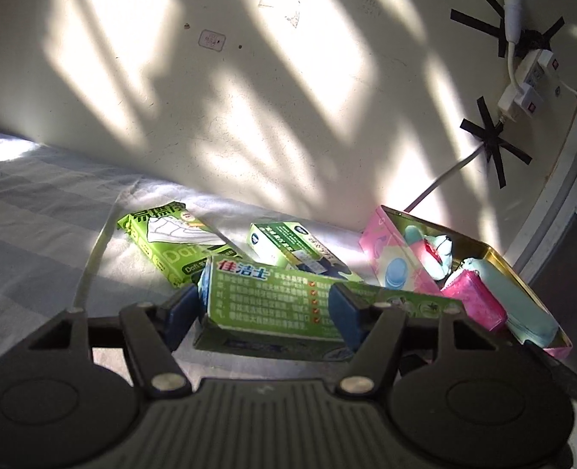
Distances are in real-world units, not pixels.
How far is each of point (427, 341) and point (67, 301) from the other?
9.76 inches

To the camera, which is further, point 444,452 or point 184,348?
point 184,348

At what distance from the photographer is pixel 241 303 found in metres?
0.137

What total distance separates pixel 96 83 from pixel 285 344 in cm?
43.5

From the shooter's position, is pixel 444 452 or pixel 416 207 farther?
pixel 416 207

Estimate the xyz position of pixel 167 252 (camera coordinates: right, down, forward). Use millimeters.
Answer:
(-111, 17, 278)

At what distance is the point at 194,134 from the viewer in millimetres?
426

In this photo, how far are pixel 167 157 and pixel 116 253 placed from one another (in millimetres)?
210

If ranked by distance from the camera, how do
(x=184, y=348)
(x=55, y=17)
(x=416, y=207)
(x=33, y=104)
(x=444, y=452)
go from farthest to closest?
1. (x=416, y=207)
2. (x=33, y=104)
3. (x=55, y=17)
4. (x=184, y=348)
5. (x=444, y=452)

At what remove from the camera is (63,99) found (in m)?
0.358

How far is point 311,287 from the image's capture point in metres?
0.155

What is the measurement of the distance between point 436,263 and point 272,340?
0.387m

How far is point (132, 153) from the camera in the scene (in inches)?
16.81

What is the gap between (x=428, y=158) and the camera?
0.495m

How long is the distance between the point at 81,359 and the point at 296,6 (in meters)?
0.439

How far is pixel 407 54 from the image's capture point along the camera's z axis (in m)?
0.395

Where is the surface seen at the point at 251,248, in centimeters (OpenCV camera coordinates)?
(-4.4, 1.7, 37.8)

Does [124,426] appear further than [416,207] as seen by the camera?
No

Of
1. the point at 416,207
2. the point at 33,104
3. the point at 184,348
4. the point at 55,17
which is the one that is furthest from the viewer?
the point at 416,207

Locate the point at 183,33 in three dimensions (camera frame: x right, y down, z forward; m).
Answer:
(-0.134, -0.264, 0.343)

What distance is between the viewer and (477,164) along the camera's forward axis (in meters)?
0.514

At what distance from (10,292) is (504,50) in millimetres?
739

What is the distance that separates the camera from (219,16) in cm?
33.8
